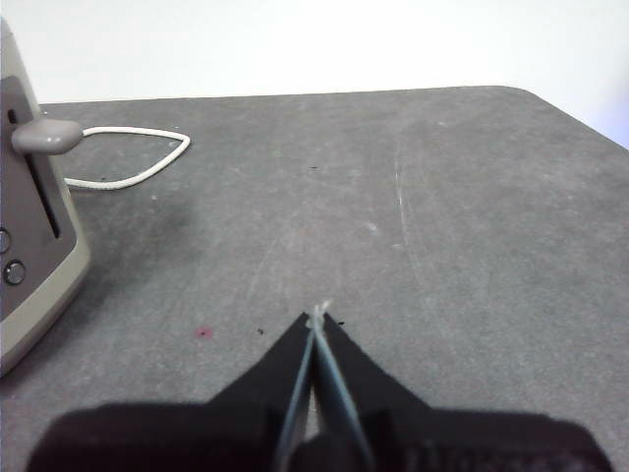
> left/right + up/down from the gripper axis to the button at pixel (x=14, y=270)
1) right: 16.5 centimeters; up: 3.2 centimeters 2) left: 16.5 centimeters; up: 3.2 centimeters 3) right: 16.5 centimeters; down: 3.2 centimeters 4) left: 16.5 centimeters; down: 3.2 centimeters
4
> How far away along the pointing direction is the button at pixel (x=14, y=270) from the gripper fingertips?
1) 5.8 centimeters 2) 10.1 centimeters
2
